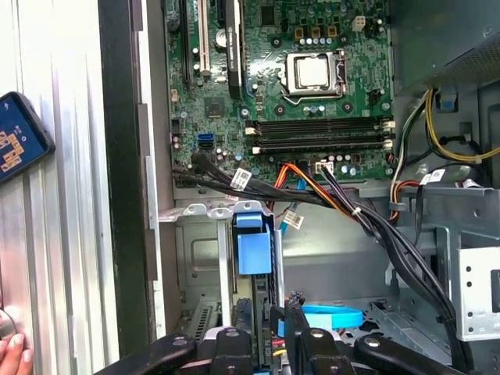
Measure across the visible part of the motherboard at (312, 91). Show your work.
Actual span ≈ 24.7 cm
Opposite edges: (169, 91), (391, 91)
Apparent span = 391 - 169 = 222 px
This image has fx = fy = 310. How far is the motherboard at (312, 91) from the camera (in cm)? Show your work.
Distance = focal length * actual span / apparent span = 310 * 24.7 / 222 = 34.5 cm
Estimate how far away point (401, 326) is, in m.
0.305
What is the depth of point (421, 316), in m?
0.314
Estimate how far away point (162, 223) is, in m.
0.301
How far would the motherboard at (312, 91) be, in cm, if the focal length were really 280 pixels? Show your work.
Distance = focal length * actual span / apparent span = 280 * 24.7 / 222 = 31.2 cm
